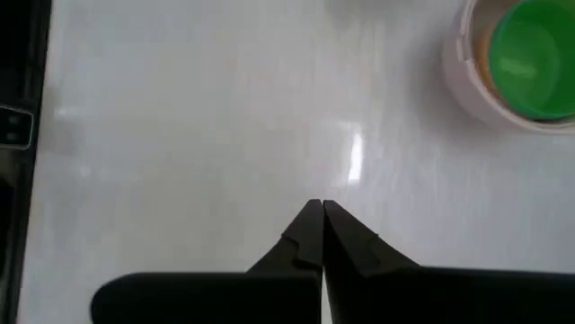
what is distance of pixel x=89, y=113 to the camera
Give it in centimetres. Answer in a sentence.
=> Relative to the camera, pixel x=89, y=113 sits at a depth of 36.0 centimetres.
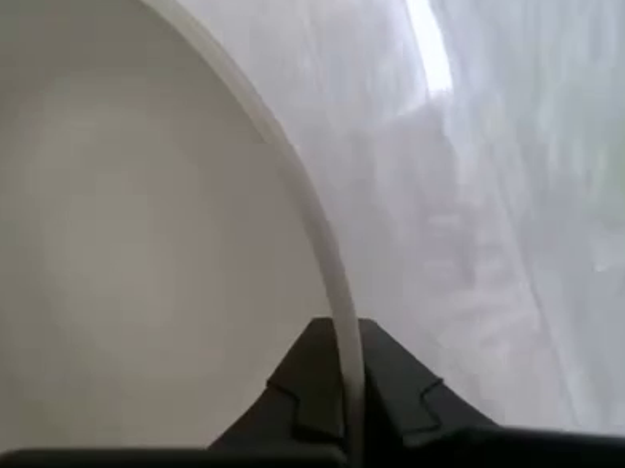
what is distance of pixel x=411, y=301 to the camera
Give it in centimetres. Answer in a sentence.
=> Relative to the camera, pixel x=411, y=301 sits at a depth of 20.0 centimetres.
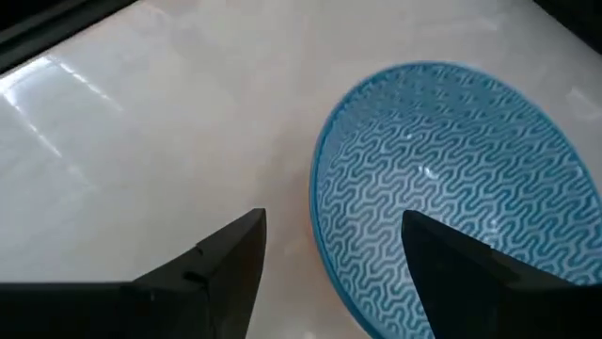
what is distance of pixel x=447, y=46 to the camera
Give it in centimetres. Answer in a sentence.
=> Relative to the camera, pixel x=447, y=46 sits at a depth of 26.7 centimetres.
